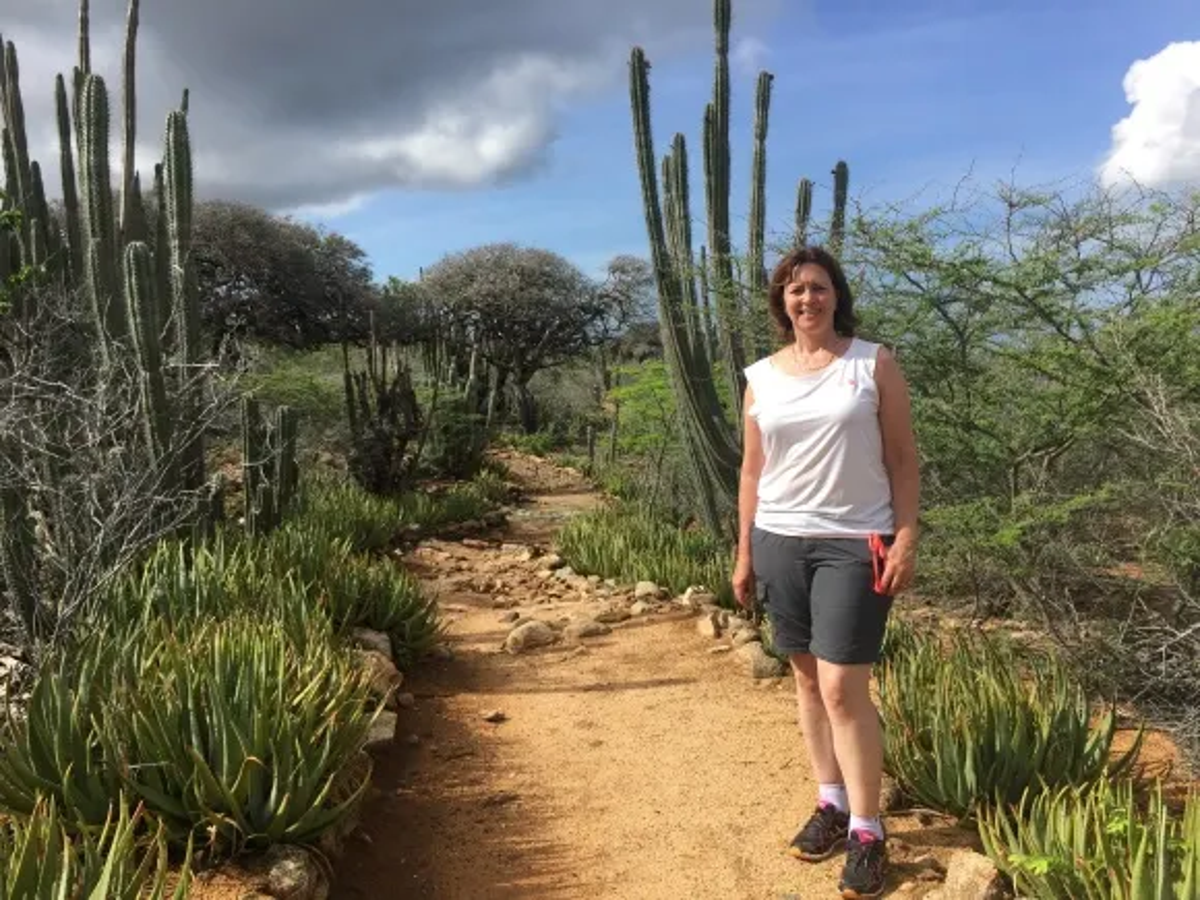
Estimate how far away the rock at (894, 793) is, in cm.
346.7
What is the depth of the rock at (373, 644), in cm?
525.2
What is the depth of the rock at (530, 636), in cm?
606.6
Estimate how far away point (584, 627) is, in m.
6.311
